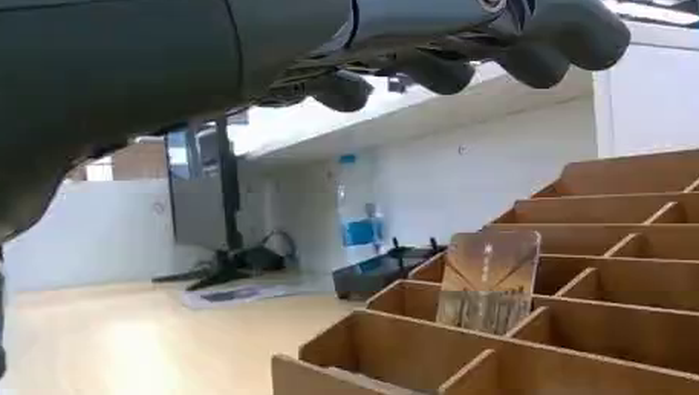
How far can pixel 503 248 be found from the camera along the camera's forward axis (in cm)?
24.3

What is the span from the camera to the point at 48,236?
5.217 feet

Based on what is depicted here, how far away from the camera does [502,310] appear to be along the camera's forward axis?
0.750 ft

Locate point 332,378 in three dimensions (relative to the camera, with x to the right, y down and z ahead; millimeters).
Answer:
(-5, 60, 218)

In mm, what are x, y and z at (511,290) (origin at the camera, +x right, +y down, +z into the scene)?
(58, 33, 230)

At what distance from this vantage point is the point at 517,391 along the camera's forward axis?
0.191 meters

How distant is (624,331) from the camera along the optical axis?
0.614 ft

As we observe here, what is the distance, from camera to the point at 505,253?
0.794ft

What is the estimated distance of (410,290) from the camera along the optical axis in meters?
0.286

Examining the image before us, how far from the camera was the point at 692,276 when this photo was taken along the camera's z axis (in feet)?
0.638

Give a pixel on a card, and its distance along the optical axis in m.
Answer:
(488, 280), 0.240 m
